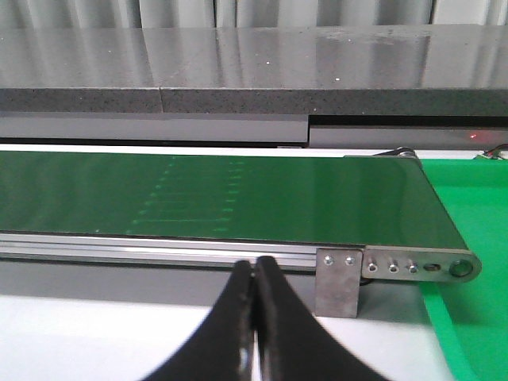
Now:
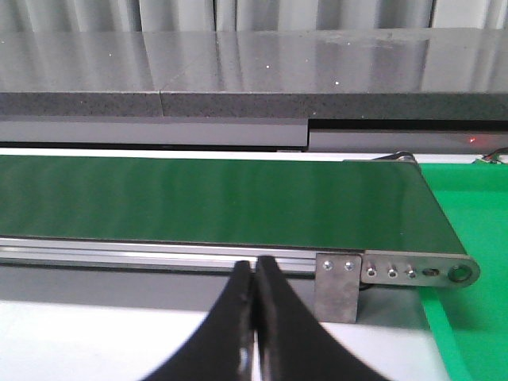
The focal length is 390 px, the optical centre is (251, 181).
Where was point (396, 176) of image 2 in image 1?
[397, 172]
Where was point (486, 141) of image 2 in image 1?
[487, 137]
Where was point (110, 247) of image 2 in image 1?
[110, 242]
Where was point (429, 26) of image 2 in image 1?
[430, 22]
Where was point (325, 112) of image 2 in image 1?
[325, 108]
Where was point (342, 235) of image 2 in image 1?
[343, 230]
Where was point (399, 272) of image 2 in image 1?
[400, 267]
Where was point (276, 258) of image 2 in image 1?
[277, 254]
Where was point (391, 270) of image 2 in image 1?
[392, 265]
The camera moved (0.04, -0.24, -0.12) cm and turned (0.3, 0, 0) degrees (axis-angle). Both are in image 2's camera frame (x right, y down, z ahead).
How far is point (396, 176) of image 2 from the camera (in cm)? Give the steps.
Match in image 1: (397, 172)
Lens distortion: small
With the camera's turn undone = (397, 172) rotated by (-0.3, 0, 0) degrees = (397, 174)
Disparity in y = 174 - 176 = -2 px, too small to triangulate
Depth ≈ 38.8 cm
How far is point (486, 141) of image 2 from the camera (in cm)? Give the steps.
Match in image 1: (487, 137)
Lens distortion: small
With the camera's turn undone = (487, 137) rotated by (-0.3, 0, 0) degrees = (487, 139)
Disparity in y = 139 - 141 = -2 px, too small to triangulate
Depth ≈ 58.3 cm
